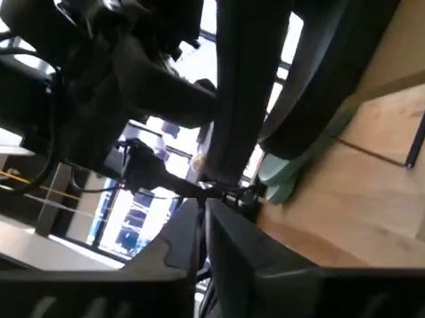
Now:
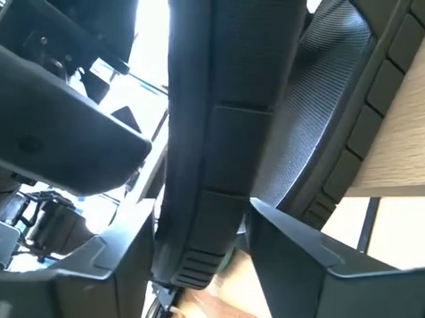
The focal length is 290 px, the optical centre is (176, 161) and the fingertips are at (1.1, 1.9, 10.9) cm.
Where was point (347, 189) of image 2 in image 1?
[345, 99]
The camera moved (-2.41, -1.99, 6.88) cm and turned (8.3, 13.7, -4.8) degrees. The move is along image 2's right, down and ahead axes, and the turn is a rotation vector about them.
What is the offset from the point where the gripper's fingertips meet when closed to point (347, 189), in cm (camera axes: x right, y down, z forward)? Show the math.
Match in image 1: (345, 99)
Lens distortion: small
With the camera's turn undone = (345, 99) rotated by (-8.3, -13.7, 4.8) degrees = (263, 156)
Parallax in x = 263 − 347 = -84 px
Pixels from centre = 263 − 176 = 87 px
Depth = (focal length × move right − pixels from centre × move ahead) ÷ parallax = (290 × (-2.41) − 87 × 6.88) ÷ (-84) = (-698.9 − 598.56) ÷ (-84) = -1297.46 ÷ (-84) = 15.4 cm
Right of the camera ≈ 9.2 cm
Down from the camera ≈ 1.5 cm
Offset = (right, down, depth) − fingertips = (9.2, 1.5, 15.4) − (1.1, 1.9, 10.9) = (8.1, -0.4, 4.5) cm
Between the fingers? no
